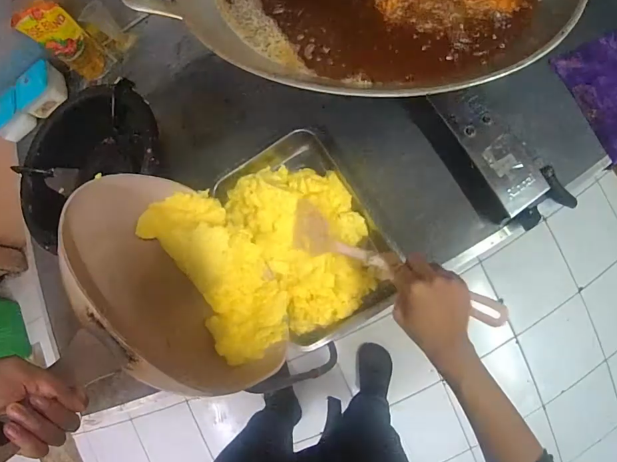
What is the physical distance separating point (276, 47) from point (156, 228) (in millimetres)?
282

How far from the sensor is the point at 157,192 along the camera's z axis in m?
0.535

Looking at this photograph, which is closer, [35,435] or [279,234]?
[35,435]

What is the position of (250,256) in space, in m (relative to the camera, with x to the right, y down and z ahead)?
(-0.080, 0.035, 0.562)

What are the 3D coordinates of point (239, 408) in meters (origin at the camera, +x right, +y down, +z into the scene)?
(-0.236, 0.661, 1.398)

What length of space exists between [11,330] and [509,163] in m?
1.870

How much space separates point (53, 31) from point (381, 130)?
650 millimetres

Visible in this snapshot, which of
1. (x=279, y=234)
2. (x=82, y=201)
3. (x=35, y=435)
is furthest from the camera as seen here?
(x=279, y=234)

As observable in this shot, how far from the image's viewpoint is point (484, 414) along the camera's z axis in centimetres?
36.8

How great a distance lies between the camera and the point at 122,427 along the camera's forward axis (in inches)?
58.29

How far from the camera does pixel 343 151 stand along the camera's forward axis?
0.660 meters

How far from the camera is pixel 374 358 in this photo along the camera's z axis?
1.238m

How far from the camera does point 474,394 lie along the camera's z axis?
38.2 cm

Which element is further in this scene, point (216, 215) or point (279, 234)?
point (279, 234)

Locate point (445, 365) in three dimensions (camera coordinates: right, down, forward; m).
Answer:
(0.150, 0.145, 0.405)

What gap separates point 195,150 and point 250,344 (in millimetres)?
391

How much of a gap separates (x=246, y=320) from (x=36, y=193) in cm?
44.6

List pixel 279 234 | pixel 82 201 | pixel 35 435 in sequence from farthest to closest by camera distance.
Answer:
pixel 279 234, pixel 82 201, pixel 35 435

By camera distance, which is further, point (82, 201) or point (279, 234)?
point (279, 234)

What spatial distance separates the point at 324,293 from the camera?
0.591 m

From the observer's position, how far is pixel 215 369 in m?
0.477

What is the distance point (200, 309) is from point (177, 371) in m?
0.104

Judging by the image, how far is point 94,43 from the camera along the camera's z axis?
70.5cm
